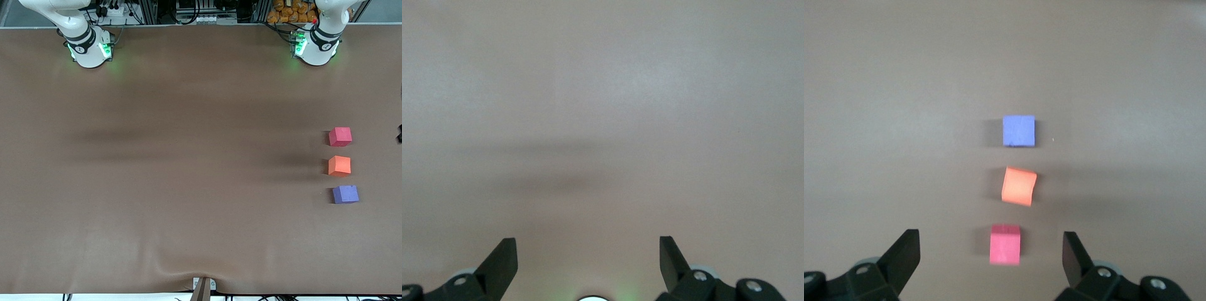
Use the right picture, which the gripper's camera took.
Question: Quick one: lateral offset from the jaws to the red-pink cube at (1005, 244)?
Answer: right 6 millimetres

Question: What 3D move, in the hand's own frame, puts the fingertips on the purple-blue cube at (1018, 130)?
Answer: right 34 millimetres, up 80 millimetres, forward 324 millimetres

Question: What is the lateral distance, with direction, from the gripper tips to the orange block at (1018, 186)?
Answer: right 34 millimetres

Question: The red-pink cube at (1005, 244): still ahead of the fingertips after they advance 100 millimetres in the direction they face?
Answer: yes

